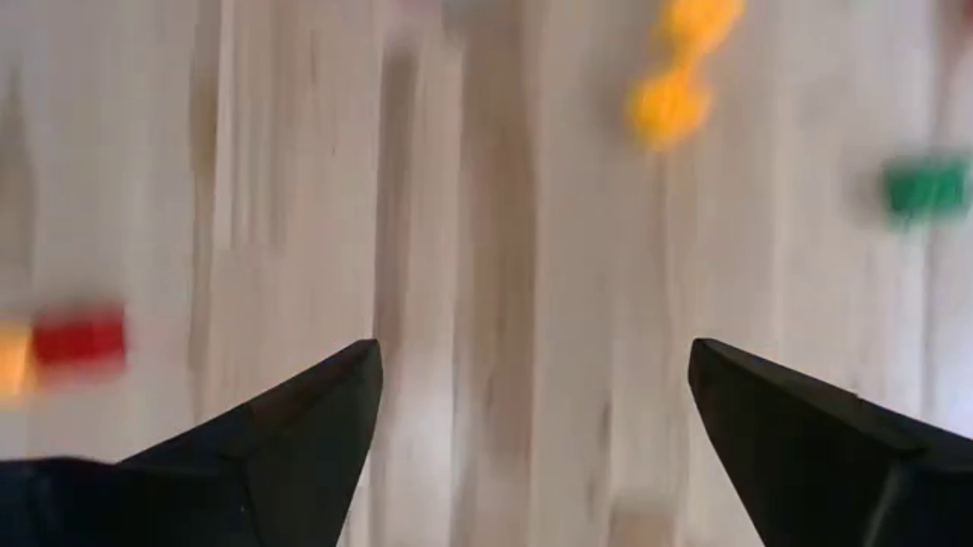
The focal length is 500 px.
- how far left right up down to get on the yellow block near (675, 75)
1. 0.084 m left; 0.063 m up 2. 0.084 m right; 0.063 m down 3. 0.084 m right; 0.063 m up 4. 0.084 m left; 0.063 m down
- 3
- how much do we shift the wrist sideways to center the fingers on the red block near (78, 338)
1. 0.224 m left 2. 0.224 m right
- 1
- how far forward must the claw go to be level with the red block near (78, 338)
1. 0.126 m 2. 0.248 m
- 1
- Find the depth of the yellow block near (675, 75).
1. 0.260 m 2. 0.377 m
- 1
